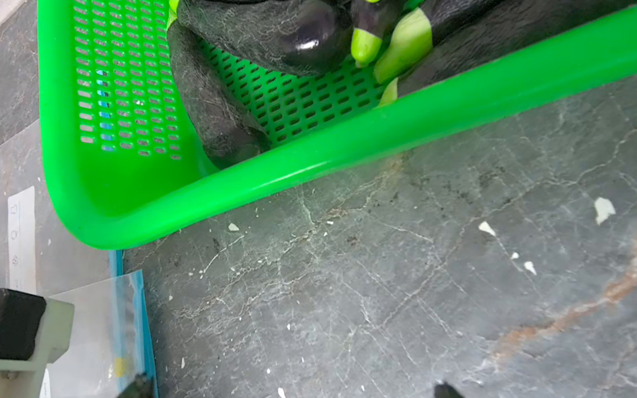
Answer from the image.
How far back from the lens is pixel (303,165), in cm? 13.9 centimeters
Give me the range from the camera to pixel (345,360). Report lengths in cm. 22.6 centimeters
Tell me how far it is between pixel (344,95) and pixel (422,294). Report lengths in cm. 11.6 centimeters
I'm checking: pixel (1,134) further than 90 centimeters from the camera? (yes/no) no
